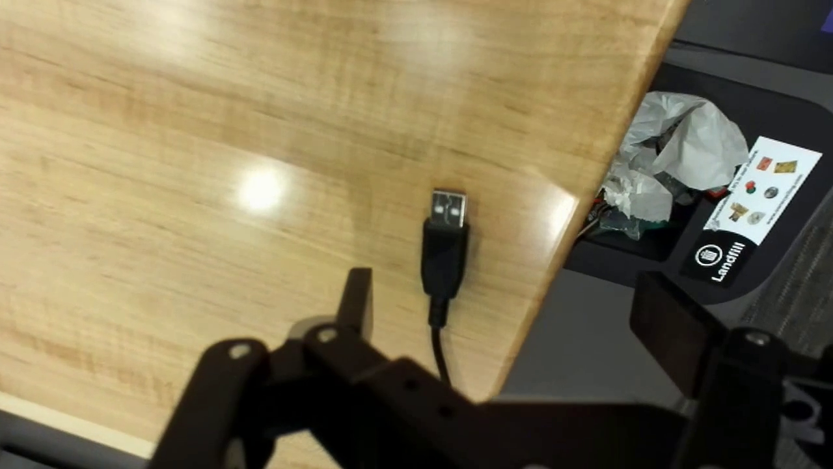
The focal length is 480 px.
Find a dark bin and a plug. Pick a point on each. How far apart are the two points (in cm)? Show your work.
Dark bin: at (774, 124), depth ~ 56.8 cm
Plug: at (448, 212), depth ~ 17.2 cm
Difference in the image plane ~ 43.2 cm
Depth difference = 56.8 - 17.2 = 39.6 cm
Straight-line distance = sqrt(difference in the image plane**2 + depth difference**2) = sqrt(43.2**2 + 39.6**2) = 58.6 cm
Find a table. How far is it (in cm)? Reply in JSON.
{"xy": [131, 294], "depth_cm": 22.3}
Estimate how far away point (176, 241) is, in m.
0.205
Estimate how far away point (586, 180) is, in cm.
16.3
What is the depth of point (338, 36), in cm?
15.6
